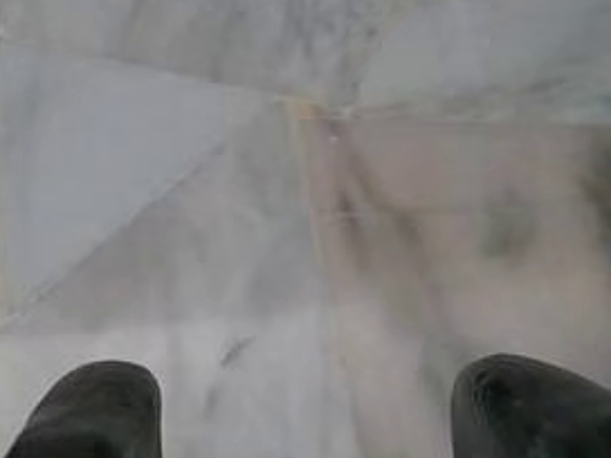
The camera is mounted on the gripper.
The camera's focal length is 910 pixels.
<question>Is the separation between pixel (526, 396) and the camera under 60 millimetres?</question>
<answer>No</answer>
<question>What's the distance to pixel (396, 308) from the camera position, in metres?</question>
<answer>0.702 metres</answer>
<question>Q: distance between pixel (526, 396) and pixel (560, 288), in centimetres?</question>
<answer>63.5 centimetres</answer>
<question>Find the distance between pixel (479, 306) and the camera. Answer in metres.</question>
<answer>0.698 metres</answer>
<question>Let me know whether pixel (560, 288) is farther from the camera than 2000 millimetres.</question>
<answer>No</answer>
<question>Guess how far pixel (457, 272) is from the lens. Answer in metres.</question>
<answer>0.705 metres</answer>
